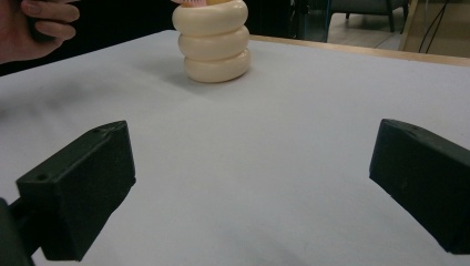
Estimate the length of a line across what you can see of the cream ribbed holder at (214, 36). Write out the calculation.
Actual size ≈ 9.6 cm
Edges: (179, 46), (248, 38)
Apparent size = √((248 - 179)² + (46 - 38)²) = 69 px
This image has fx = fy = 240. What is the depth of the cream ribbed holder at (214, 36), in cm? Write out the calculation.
Depth = focal length · actual size / apparent size = 240 · 9.6 / 69 = 33.4 cm
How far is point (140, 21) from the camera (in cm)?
84.3
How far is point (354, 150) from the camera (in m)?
0.201
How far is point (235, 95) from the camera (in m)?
0.307
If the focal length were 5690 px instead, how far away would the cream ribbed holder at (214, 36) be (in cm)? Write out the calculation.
Depth = focal length · actual size / apparent size = 5690 · 9.6 / 69 = 791.7 cm
